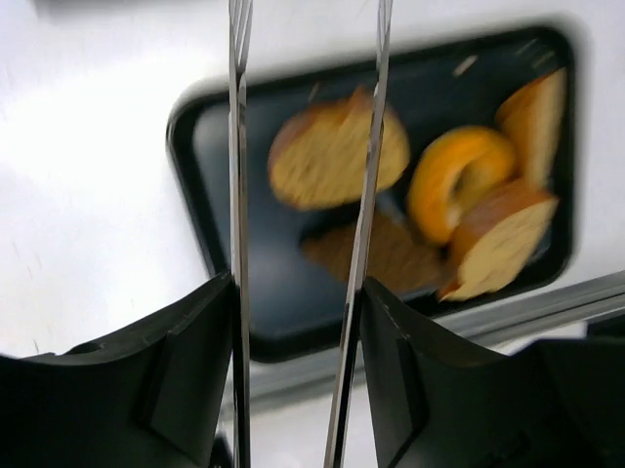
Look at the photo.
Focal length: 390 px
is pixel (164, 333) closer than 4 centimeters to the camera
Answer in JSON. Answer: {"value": false}
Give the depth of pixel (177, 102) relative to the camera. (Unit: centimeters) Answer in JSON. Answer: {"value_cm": 28.3}
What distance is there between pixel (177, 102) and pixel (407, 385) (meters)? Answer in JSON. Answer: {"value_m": 0.275}
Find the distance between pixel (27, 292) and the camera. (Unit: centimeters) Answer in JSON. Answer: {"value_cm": 30.4}
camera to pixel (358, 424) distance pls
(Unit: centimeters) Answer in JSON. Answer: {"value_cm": 40.9}
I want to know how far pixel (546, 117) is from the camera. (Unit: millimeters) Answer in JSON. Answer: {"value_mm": 303}
